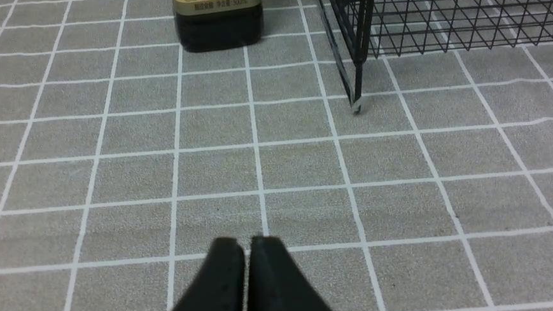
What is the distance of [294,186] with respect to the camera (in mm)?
321

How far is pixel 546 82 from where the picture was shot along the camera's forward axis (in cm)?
38.2

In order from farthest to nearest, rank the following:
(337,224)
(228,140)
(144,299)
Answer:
(228,140) > (337,224) > (144,299)

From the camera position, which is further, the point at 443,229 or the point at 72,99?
the point at 72,99

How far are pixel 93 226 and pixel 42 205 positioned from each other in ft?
0.119

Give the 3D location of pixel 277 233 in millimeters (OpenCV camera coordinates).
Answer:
(0, 40, 297)

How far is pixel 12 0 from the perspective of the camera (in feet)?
1.598

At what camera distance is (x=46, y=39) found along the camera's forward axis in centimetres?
44.2

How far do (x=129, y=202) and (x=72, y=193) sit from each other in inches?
1.41

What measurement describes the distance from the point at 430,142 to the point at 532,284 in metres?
0.099

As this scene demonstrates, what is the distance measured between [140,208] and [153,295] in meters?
0.057

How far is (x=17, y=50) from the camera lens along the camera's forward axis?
43.1 cm

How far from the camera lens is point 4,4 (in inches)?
18.98

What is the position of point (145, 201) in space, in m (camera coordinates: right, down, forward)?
(-0.073, 0.026, 0.316)

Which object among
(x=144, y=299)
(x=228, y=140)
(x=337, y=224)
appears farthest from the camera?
(x=228, y=140)

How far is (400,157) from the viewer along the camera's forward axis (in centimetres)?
33.5

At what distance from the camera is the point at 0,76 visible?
0.407m

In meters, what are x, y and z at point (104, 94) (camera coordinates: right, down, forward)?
(-0.118, -0.042, 0.388)

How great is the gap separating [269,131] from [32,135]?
15.2 centimetres

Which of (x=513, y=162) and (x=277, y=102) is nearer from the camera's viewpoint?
(x=513, y=162)

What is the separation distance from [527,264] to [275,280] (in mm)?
223

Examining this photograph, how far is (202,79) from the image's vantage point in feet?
1.305

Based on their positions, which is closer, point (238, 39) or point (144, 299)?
point (144, 299)
